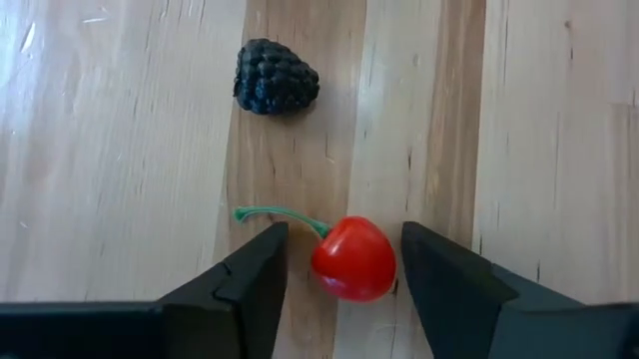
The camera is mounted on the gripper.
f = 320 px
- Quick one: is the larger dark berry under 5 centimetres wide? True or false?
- true
